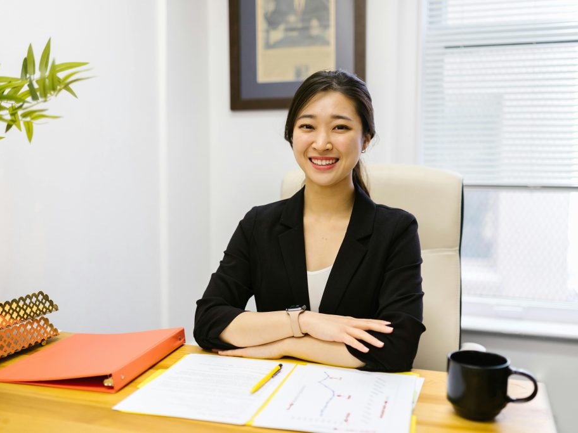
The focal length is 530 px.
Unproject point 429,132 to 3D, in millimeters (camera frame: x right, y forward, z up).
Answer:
(600, 2269, 359)

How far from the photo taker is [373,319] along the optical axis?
123 centimetres

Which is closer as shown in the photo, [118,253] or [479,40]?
[118,253]

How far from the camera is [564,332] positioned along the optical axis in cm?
201

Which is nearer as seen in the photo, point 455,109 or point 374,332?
point 374,332

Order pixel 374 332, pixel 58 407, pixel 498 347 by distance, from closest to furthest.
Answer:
pixel 58 407 < pixel 374 332 < pixel 498 347

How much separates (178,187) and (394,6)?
3.74 feet

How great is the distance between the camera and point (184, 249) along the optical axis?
2.23 m

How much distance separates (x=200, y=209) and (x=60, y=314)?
2.99 ft

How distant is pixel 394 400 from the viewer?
81cm

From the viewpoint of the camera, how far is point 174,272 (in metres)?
2.14

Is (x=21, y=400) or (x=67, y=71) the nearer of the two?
(x=21, y=400)

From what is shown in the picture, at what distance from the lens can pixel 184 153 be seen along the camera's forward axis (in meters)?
2.20

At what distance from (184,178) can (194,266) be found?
39 centimetres

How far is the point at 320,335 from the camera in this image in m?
1.05

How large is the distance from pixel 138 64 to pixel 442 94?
123 cm

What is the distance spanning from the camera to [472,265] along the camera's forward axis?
227cm

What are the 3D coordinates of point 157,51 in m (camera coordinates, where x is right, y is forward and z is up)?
(-0.50, 2.02, 0.63)

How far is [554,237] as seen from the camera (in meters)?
2.16

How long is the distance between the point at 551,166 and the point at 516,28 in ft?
1.86

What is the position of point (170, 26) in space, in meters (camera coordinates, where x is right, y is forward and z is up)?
(-0.45, 2.05, 0.73)

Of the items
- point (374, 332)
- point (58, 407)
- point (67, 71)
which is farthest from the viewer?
point (67, 71)

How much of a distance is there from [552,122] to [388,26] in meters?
0.76
